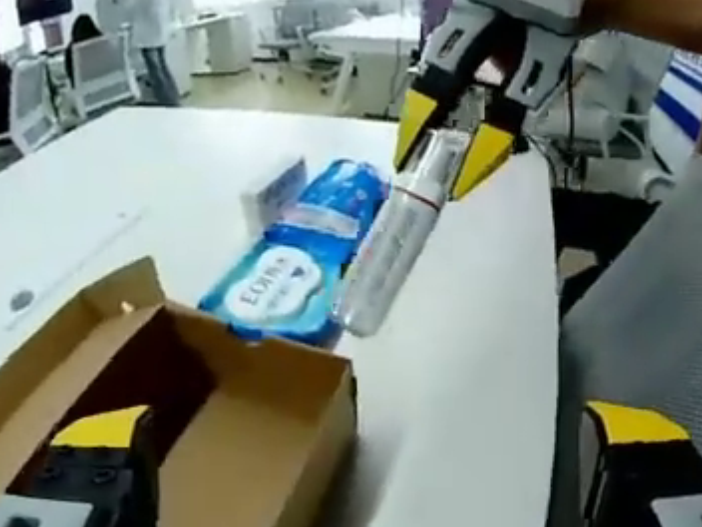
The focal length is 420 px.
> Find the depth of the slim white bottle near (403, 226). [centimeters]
22.4 centimeters
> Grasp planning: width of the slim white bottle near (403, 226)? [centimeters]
2.9 centimeters
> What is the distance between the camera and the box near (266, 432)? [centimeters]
29.3 centimeters
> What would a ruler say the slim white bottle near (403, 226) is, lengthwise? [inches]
4.9 inches
